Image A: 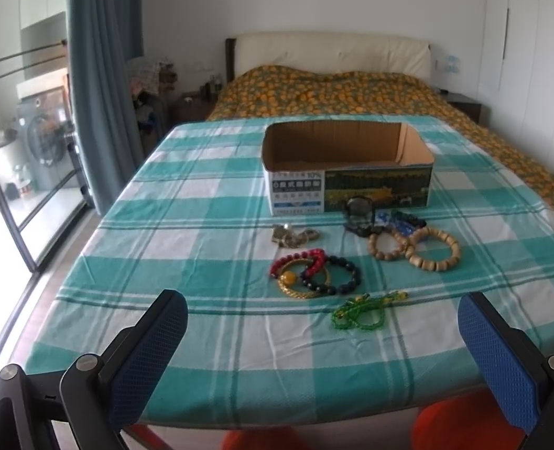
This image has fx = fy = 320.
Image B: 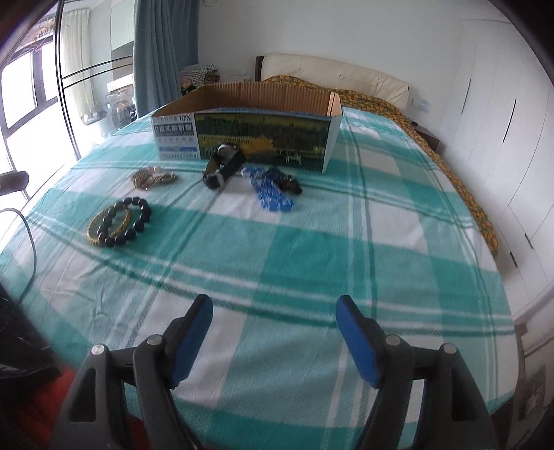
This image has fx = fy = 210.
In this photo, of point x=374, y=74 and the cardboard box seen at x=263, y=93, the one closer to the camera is the cardboard box seen at x=263, y=93.
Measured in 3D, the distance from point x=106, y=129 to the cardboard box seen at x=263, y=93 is 2841 mm.
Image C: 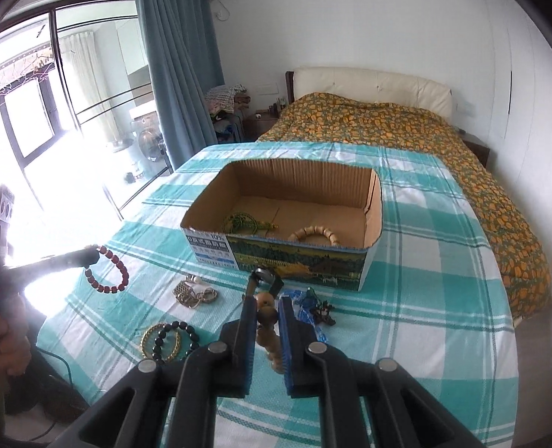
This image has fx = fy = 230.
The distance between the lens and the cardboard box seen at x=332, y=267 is 278 mm.
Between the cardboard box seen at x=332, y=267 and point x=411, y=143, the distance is 1622 mm.
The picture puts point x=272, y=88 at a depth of 2265 mm.
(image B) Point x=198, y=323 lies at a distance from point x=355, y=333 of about 72 mm.
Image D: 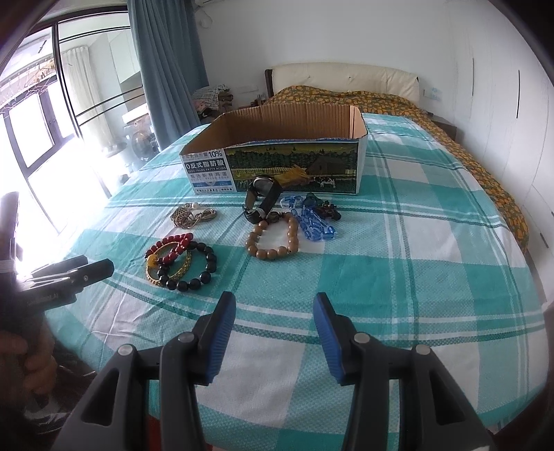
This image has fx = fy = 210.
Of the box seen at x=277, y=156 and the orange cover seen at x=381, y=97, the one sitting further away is the orange cover.
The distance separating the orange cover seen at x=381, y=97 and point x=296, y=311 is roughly 2330 mm.
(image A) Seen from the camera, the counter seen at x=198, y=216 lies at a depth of 543 mm.
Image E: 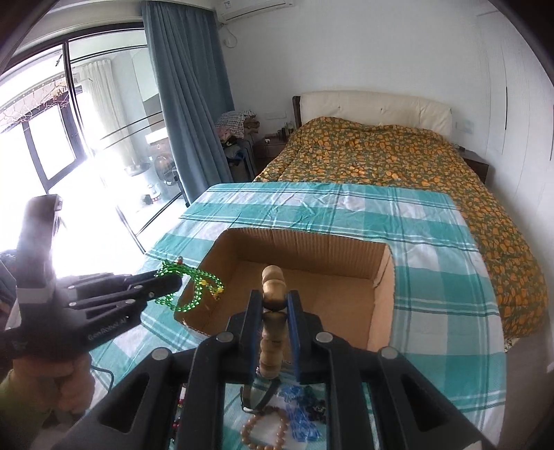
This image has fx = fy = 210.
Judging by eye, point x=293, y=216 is 542 mm from the camera.
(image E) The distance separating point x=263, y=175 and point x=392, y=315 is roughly 1361 mm.
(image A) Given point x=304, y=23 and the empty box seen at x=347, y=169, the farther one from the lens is point x=304, y=23.
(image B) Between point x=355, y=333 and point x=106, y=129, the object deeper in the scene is point x=106, y=129.
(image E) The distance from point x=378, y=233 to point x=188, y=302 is 414 mm.
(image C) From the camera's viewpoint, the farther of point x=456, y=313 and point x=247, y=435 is point x=456, y=313.
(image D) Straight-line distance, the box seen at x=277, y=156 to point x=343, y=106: 221 mm.
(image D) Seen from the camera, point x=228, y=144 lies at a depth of 457 mm.
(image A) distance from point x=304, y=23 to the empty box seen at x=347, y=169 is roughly 2399 mm
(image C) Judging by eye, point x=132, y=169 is 2579 mm from the camera.
